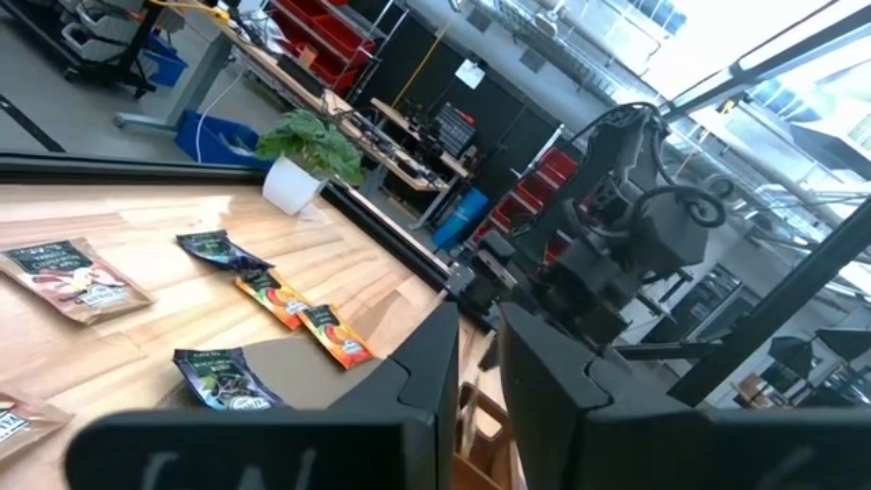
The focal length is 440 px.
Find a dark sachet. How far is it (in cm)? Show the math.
Pixel: (210, 245)
Edge pixels: (192, 234), (261, 268)
Span in pixels = √((261 - 192)² + (268 - 234)²) = 77 px
True span ≈ 7.2 cm
Depth = focal length · true span / span in pixels = 440 · 7.2 / 77 = 41.1 cm
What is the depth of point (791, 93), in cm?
331.9
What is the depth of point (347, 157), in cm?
60.9
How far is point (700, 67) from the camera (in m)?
3.569
